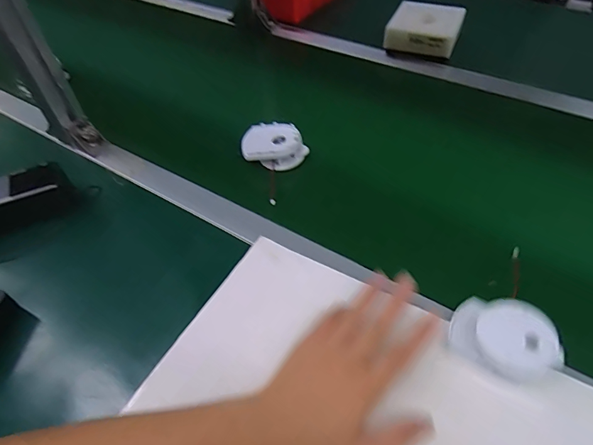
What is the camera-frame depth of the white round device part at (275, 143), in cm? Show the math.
Edges: (240, 149), (310, 150)
True size across the view ≈ 9.5 cm
Size in the image = sqrt((310 - 240)^2 + (150 - 149)^2) = 70 px
Focal length ≈ 420 px
Depth = focal length * true size / size in the image = 420 * 9.5 / 70 = 57.0 cm
